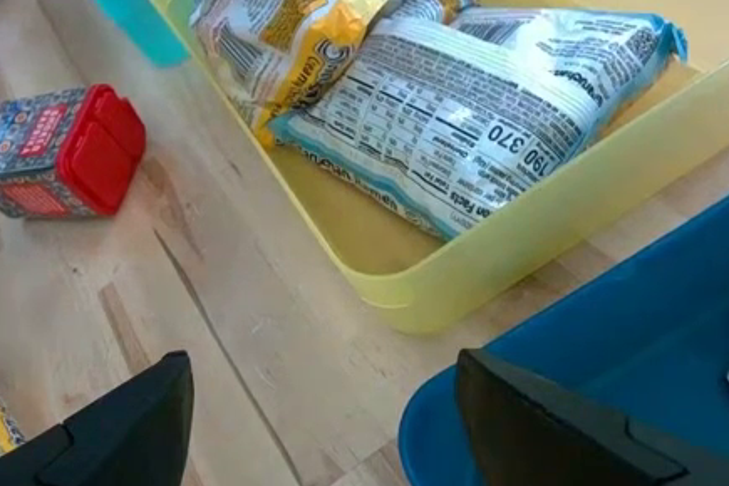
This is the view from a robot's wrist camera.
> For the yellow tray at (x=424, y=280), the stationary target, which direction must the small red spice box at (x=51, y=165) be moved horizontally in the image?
right
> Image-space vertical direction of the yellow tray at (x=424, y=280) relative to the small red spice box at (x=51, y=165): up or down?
down
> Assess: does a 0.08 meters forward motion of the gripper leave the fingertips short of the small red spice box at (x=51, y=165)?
yes
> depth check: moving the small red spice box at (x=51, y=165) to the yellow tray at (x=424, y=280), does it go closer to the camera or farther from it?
closer
